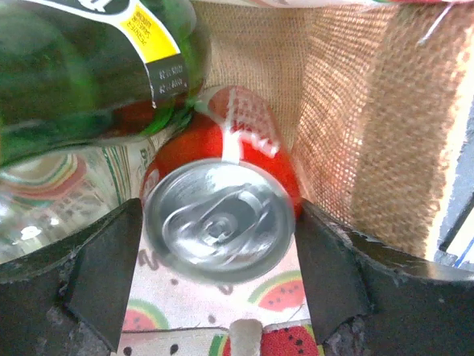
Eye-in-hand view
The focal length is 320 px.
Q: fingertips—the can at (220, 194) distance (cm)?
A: 4.3 cm
